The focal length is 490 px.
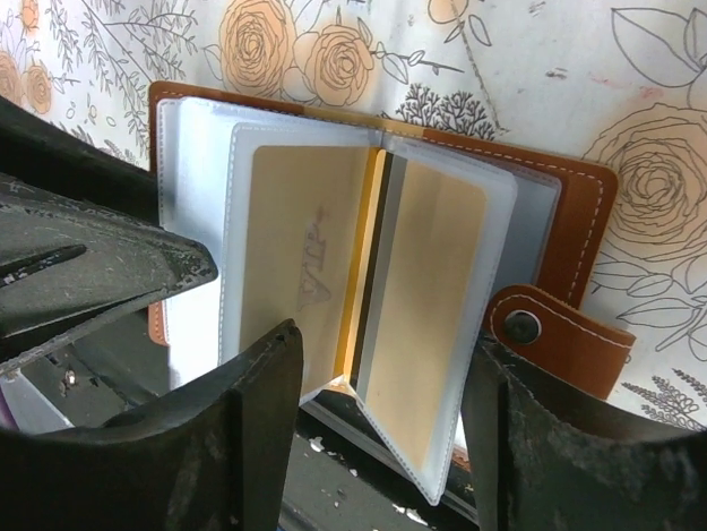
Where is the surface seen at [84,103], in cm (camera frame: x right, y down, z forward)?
(-14.0, -8.5, 26.3)

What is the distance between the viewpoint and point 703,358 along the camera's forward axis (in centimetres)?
11.9

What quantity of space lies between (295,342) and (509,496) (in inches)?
2.79

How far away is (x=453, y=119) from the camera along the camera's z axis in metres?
0.146

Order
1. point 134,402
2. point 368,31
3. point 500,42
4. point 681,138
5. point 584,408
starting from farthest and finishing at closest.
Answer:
point 134,402 > point 368,31 > point 500,42 > point 681,138 > point 584,408

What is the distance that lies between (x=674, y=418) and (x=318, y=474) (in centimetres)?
14.3

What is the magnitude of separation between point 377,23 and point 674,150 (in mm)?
95

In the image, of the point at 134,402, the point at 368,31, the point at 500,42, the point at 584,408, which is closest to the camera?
the point at 584,408

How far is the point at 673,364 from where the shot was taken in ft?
0.405

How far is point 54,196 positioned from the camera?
0.131m

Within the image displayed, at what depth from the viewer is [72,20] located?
9.99 inches

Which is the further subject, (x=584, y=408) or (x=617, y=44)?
(x=617, y=44)

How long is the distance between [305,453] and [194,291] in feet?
0.333

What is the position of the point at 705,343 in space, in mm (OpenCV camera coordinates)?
(89, 20, 118)

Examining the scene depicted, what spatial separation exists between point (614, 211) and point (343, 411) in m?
0.133

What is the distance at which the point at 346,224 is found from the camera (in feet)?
0.525

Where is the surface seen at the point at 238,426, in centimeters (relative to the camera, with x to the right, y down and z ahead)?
(-2.0, 2.8, 8.6)

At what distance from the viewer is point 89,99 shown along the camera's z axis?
258mm

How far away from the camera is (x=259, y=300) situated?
0.144 metres

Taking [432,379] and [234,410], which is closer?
[234,410]

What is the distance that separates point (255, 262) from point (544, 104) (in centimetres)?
9.0

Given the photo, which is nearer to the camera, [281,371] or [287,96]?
[281,371]

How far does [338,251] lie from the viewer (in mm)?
162
